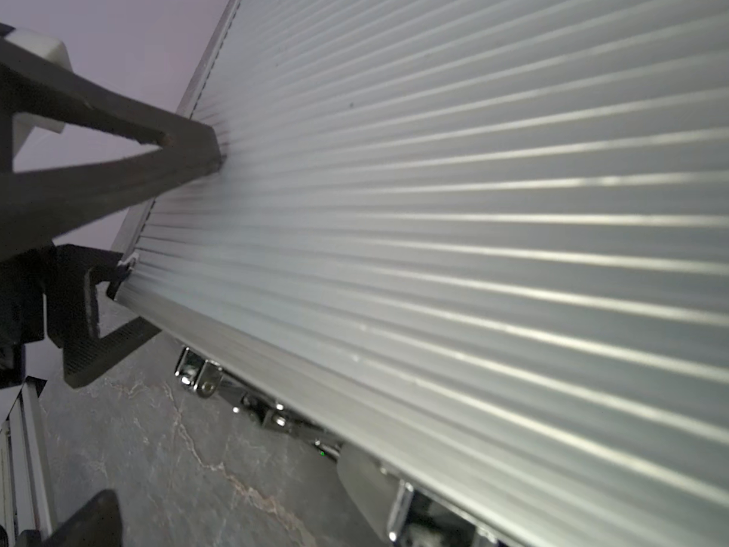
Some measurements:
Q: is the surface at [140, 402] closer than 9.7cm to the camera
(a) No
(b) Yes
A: a
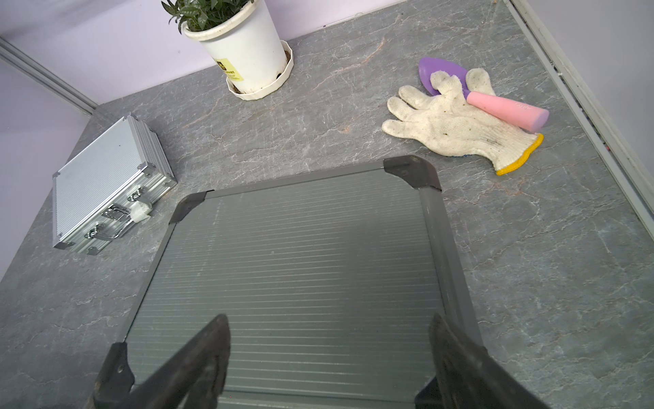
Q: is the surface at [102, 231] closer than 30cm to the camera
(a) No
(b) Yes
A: a
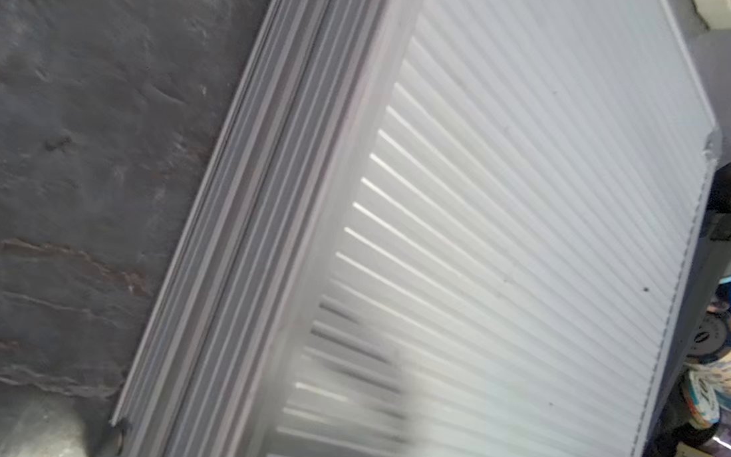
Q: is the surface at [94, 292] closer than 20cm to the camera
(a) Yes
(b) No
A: a
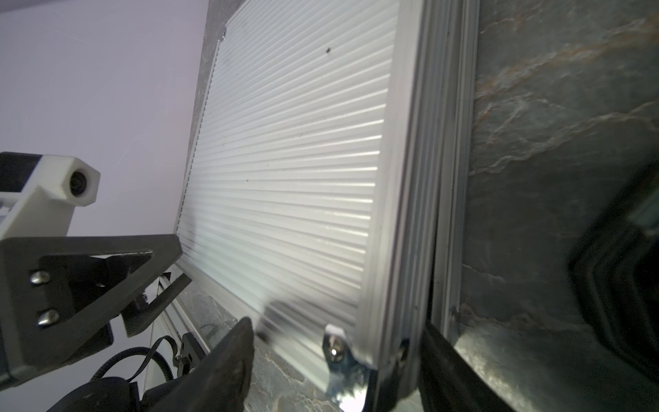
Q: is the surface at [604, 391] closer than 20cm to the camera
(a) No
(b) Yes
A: b
